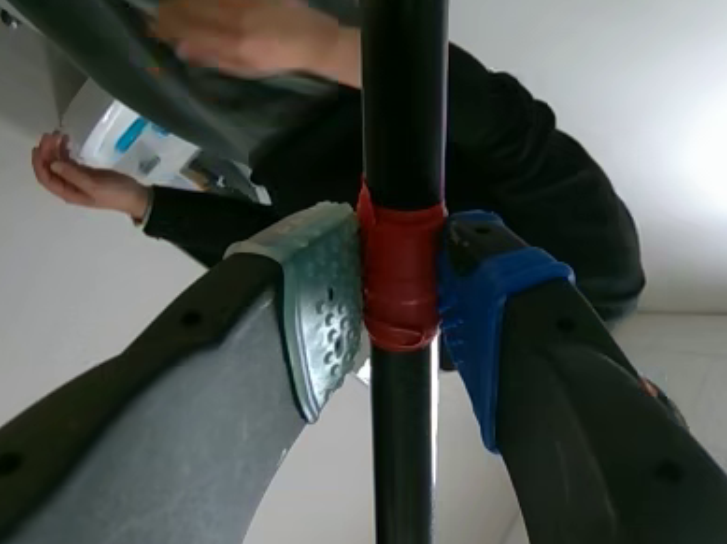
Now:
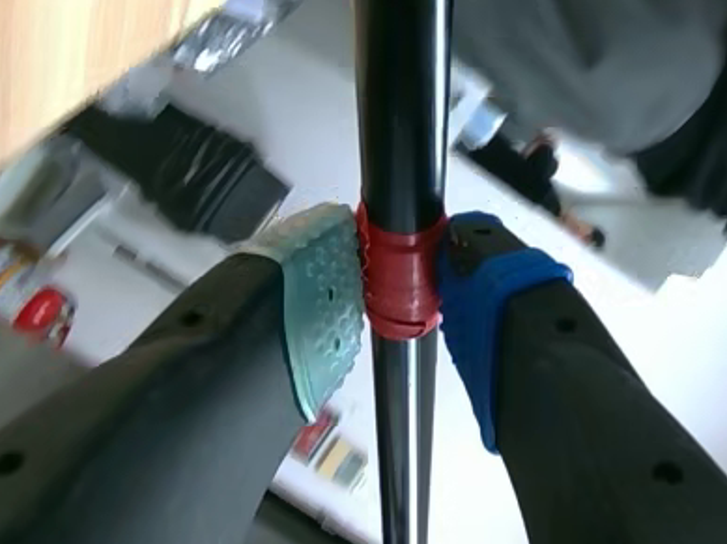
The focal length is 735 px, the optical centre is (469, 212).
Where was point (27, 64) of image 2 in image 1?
out of view
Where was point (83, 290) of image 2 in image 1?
out of view
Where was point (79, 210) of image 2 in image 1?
out of view
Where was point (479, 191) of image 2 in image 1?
[169, 267]
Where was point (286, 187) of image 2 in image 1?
out of view
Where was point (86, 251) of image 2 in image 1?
out of view
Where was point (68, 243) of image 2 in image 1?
out of view
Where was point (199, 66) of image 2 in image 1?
out of view
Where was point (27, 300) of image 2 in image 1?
out of view
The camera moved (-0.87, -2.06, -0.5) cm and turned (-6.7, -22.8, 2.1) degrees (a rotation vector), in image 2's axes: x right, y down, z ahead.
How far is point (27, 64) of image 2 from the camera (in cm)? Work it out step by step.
In image 1: out of view, so can't triangulate
Depth by eye: about 28.7 cm
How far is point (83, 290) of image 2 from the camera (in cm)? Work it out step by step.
In image 1: out of view, so can't triangulate
Depth by eye: about 212.3 cm
